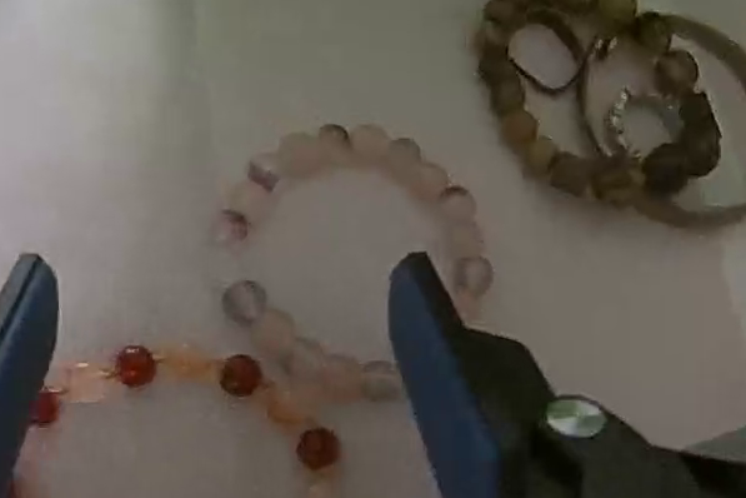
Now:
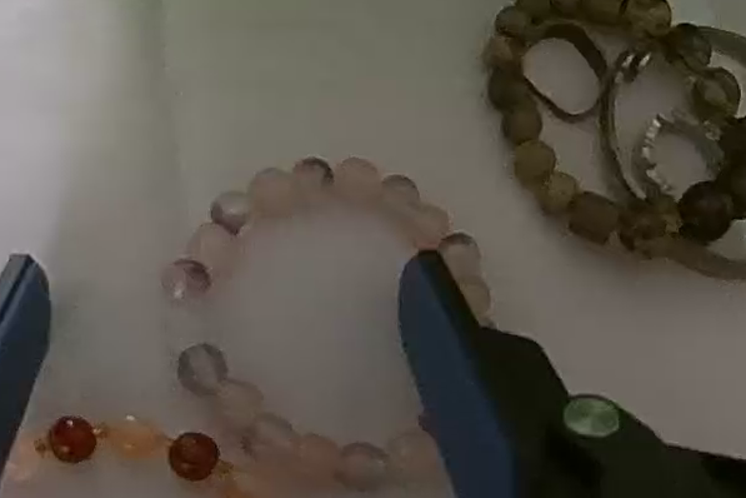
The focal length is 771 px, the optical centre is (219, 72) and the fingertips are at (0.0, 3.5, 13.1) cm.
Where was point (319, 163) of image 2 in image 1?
[337, 128]
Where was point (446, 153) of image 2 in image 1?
[443, 118]
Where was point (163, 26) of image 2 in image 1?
[194, 15]
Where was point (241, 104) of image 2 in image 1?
[267, 80]
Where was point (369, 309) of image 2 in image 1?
[380, 260]
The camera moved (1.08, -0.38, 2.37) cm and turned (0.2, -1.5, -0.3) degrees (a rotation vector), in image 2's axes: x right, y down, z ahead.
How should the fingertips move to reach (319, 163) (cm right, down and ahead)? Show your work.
Match in image 1: (337, 128)
Lens distortion: small
Corrected for the turn = (337, 128) rotated by (-0.2, 1.5, 0.3) degrees = (357, 132)
Shift in x = 357 - 319 = 38 px
Pixels from centre = 357 - 219 = 138 px
Depth = (focal length * move right - pixels from centre * move ahead) / shift = (771 * 1.08 - 138 * 2.37) / 38 = (832.68 - 327.06) / 38 = 505.62 / 38 = 13.3 cm
Right of the camera = (x - centre x) * depth / focal length = (319 - 219) * 13.3 / 771 = 1.7 cm
Down from the camera = (y - centre y) * depth / focal length = (163 - 72) * 13.3 / 771 = 1.6 cm
From the fingertips = (right, down, depth) - fingertips = (1.7, 1.6, 13.3) - (0.0, 3.5, 13.1) = (1.7, -1.9, 0.2) cm
Between the fingers? maybe
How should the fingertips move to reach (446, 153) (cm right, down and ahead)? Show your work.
Match in image 1: (443, 118)
Lens distortion: small
Corrected for the turn = (443, 118) rotated by (-0.2, 1.5, 0.3) degrees = (465, 122)
Shift in y = 122 - 153 = -31 px
Pixels from centre = 122 - 72 = 50 px
Depth = (focal length * move down - pixels from centre * move ahead) / shift = (771 * (-0.38) - 50 * 2.37) / (-31) = (-292.98 - 118.5) / (-31) = -411.48 / (-31) = 13.3 cm
Right of the camera ~ 4.1 cm
Down from the camera ~ 1.4 cm
From the fingertips = (right, down, depth) - fingertips = (4.1, 1.4, 13.3) - (0.0, 3.5, 13.1) = (4.1, -2.1, 0.2) cm
Between the fingers? no
